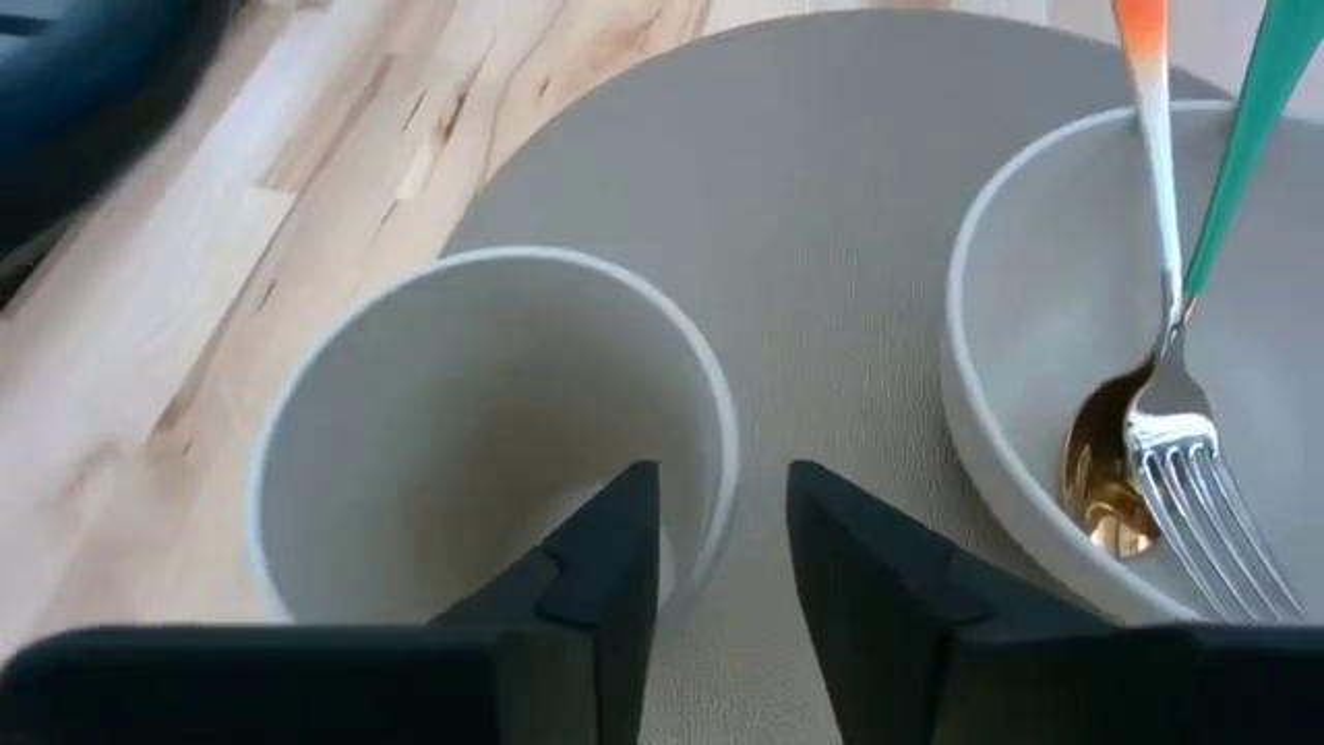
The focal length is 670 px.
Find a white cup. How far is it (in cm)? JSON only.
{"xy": [476, 414], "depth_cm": 16.1}
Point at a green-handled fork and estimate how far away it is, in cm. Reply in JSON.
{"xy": [1182, 487], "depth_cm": 19.9}
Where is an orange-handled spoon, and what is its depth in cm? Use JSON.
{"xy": [1142, 61], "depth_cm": 18.6}
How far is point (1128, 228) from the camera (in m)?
0.211
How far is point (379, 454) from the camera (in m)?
0.144
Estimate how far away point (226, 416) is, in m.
0.245
